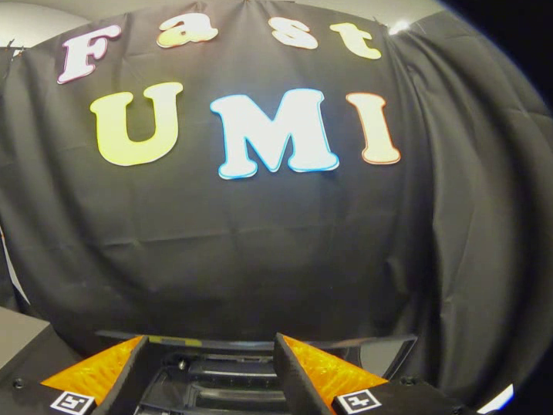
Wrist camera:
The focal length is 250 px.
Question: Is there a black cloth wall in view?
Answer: yes

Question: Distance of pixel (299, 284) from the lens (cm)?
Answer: around 75.1 cm

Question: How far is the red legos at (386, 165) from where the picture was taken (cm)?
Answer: no red legos in this image

